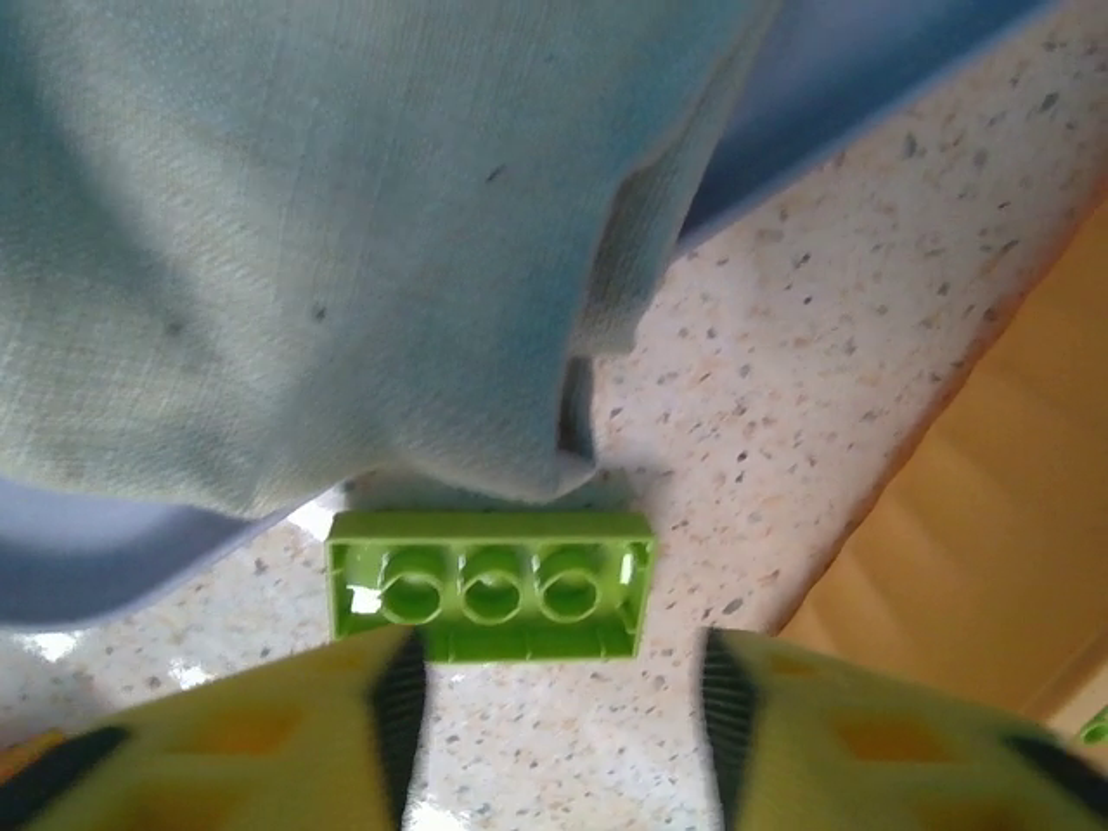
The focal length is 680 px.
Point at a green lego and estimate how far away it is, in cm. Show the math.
Pixel: (497, 587)
Endpoints: (331, 587), (648, 587)
Span in the image = 648 - 331 = 317 px
True span ≈ 6.3 cm
Depth = focal length * true span / span in the image = 680 * 6.3 / 317 = 13.5 cm
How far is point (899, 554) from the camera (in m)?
0.135
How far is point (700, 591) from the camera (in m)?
0.158
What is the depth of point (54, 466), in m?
0.097
